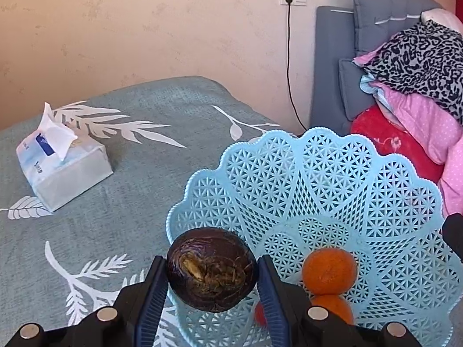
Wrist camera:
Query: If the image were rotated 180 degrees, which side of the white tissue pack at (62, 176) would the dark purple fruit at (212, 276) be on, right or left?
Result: left
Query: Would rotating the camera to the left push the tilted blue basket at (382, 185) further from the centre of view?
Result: yes
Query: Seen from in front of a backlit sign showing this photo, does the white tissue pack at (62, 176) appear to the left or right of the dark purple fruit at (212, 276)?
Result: left
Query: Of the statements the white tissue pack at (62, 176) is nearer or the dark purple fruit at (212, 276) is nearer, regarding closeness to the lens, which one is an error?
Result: the white tissue pack is nearer
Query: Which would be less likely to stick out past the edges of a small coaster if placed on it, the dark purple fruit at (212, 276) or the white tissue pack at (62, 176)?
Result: the dark purple fruit
